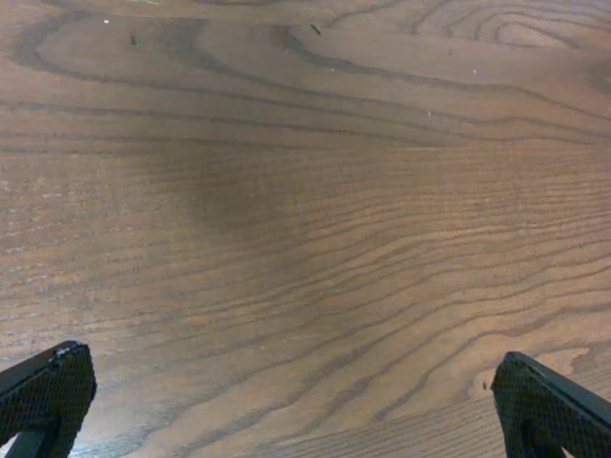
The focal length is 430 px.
**I need to know which is nearer the camera, the surface at (177, 21) or the surface at (510, 148).**
The surface at (177, 21).

**Work out how far the surface at (215, 100) is from the camera's viewpoint. Use metres. Round it.**
Roughly 0.29 meters from the viewpoint.

**Q: distance between the surface at (200, 328) and the surface at (510, 148), in metres? Round it.**
0.29 meters

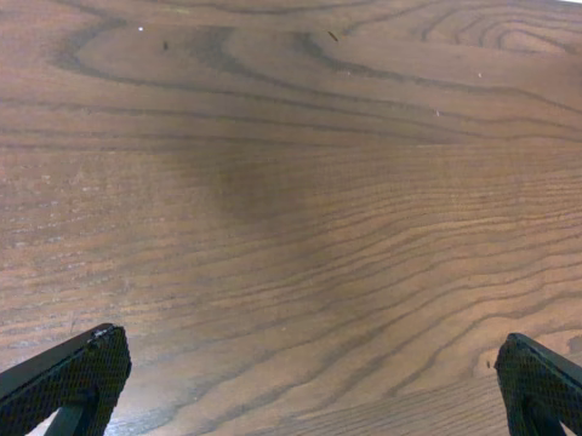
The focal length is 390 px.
**I need to know which is nearer the camera, the surface at (148, 414) or the surface at (230, 179).**
The surface at (148, 414).

**Work out how far the surface at (354, 132) is from the camera's viewpoint. Use metres. Round it.**
Roughly 0.31 meters from the viewpoint.

**Q: distance between the surface at (120, 138) and the surface at (428, 164), in metres? Round it.**
0.24 meters

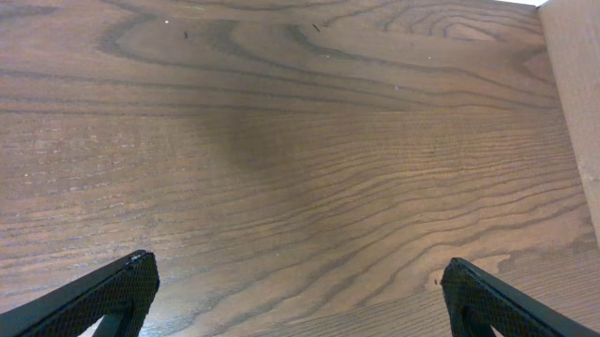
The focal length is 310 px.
**I need to know which is nearer the camera, the surface at (349, 120) or the surface at (157, 195).**
The surface at (157, 195).

**Work out how far the surface at (578, 184) is from the camera's viewpoint. Use metres. Round it.**
Roughly 0.41 meters from the viewpoint.

**Q: distance between the surface at (103, 287) and the surface at (474, 187), in metres? Round it.**
0.38 meters

